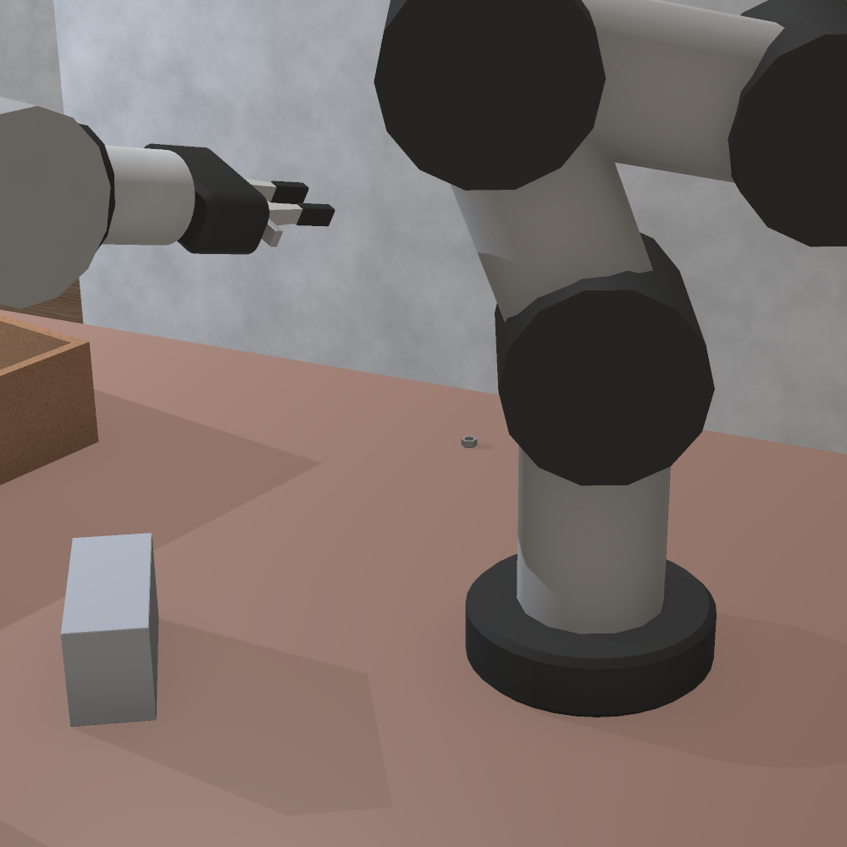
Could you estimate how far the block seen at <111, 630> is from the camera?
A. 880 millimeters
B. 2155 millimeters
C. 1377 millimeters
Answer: A.
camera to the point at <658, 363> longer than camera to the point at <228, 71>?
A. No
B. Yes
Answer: A.
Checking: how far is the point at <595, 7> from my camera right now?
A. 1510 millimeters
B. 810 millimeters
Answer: B.
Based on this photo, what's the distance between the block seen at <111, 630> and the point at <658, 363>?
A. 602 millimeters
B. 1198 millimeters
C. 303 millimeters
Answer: C.
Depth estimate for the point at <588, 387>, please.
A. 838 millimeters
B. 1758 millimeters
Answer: A.
